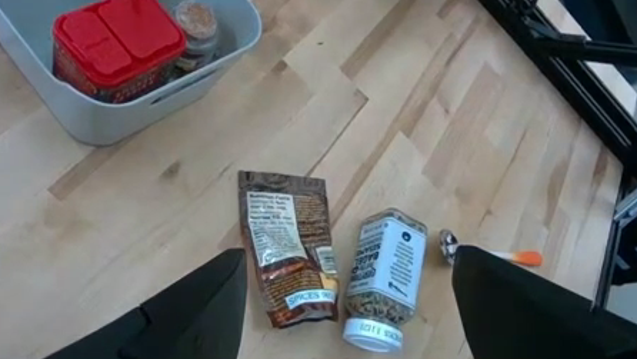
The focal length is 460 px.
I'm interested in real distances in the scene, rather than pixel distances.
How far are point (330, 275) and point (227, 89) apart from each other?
17.4 cm

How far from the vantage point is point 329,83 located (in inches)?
17.51

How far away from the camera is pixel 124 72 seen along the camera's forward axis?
25.7 centimetres

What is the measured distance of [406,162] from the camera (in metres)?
0.463

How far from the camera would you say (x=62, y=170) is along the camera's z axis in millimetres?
303

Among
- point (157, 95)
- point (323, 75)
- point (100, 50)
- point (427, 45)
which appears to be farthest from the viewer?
point (427, 45)

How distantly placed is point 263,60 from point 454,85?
244 mm

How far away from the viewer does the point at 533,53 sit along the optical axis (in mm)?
641

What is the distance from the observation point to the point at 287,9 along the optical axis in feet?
1.473

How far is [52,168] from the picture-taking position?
299 millimetres

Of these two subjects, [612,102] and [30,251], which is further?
[612,102]

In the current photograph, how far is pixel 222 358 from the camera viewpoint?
8.6 cm

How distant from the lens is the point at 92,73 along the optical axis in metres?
0.248

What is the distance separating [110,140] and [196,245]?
0.306 feet

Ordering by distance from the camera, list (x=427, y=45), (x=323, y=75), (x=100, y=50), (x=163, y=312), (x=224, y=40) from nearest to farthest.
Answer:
(x=163, y=312), (x=100, y=50), (x=224, y=40), (x=323, y=75), (x=427, y=45)

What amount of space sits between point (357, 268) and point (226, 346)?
29.4cm

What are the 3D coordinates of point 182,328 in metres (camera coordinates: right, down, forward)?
(-0.020, 0.022, 0.068)

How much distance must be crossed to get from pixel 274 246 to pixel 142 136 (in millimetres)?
127

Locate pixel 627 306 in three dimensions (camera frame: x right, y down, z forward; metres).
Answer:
(1.294, 0.532, 1.933)

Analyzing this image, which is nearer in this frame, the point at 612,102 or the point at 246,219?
the point at 246,219

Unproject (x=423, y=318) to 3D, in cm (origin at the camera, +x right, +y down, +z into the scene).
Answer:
(9.3, 12.3, 41.1)

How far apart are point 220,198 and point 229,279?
0.890 feet

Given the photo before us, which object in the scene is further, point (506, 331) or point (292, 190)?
point (292, 190)
